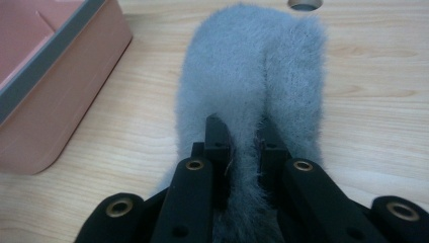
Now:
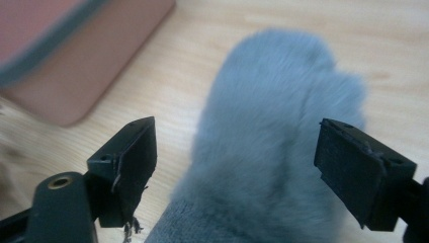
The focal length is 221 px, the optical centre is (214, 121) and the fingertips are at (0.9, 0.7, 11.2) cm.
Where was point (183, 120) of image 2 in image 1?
[156, 148]
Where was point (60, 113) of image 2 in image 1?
[28, 162]
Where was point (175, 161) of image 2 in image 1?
[154, 188]
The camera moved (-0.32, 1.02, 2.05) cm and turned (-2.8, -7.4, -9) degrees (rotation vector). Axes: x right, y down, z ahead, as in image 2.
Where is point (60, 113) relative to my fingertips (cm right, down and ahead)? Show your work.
In image 1: (28, 162)
Lens distortion: small
Corrected for the turn = (28, 162) rotated by (2.8, 7.4, 9) degrees = (70, 123)
Shift in x = 70 - 60 = 10 px
Pixels from centre = 70 - 214 = -144 px
Depth = (focal length * move right - pixels from centre * move ahead) / shift = (221 * (-0.32) - (-144) * 2.05) / 10 = (-70.72 - (-295.2)) / 10 = 224.48 / 10 = 22.4 cm
Right of the camera ≈ -15.8 cm
Down from the camera ≈ -0.8 cm
Offset = (right, down, depth) - fingertips = (-15.8, -0.8, 22.4) - (0.9, 0.7, 11.2) = (-16.7, -1.5, 11.2) cm
Between the fingers? no
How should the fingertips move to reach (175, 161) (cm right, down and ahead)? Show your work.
In image 1: (154, 188)
Lens distortion: small
Corrected for the turn = (154, 188) rotated by (2.8, 7.4, 9) degrees = (176, 167)
Shift in y = 167 - 161 = 6 px, too small to triangulate
Depth ≈ 19.6 cm
Right of the camera = (x - centre x) * depth / focal length = (175 - 214) * 19.6 / 221 = -3.5 cm
Down from the camera = (y - centre y) * depth / focal length = (161 - 121) * 19.6 / 221 = 3.5 cm
Offset = (right, down, depth) - fingertips = (-3.5, 3.5, 19.6) - (0.9, 0.7, 11.2) = (-4.4, 2.8, 8.4) cm
Between the fingers? no
